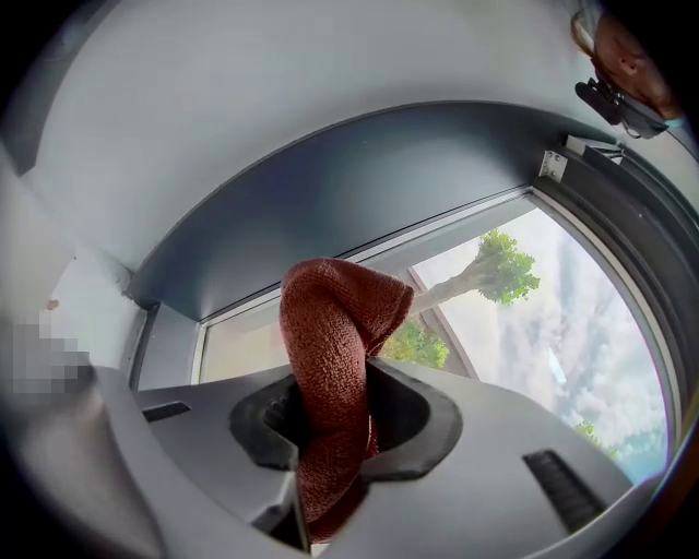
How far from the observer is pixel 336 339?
0.07m

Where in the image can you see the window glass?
(525,317)

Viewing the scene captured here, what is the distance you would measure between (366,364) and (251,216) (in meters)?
0.14

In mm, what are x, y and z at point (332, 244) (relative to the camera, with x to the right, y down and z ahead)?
(-15, -31, 158)

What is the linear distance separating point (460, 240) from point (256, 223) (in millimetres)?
219

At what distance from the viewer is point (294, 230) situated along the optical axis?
0.459 ft

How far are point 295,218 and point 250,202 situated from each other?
0.04 m

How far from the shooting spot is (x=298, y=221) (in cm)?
13.5

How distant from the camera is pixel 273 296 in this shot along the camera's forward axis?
0.19 metres

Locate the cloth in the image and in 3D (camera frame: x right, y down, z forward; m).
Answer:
(333, 339), at (-0.006, 0.028, 0.072)

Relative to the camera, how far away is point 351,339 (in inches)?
2.97

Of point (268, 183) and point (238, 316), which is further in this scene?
point (238, 316)

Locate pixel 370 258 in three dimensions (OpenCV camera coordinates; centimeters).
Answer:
(2.5, -1.9, 17.8)

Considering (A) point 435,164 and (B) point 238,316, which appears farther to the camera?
(B) point 238,316

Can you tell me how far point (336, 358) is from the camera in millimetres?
70

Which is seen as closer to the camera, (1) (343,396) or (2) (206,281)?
(1) (343,396)

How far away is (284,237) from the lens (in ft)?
0.47

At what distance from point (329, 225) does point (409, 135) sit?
101 millimetres

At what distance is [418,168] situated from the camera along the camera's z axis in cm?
12.3
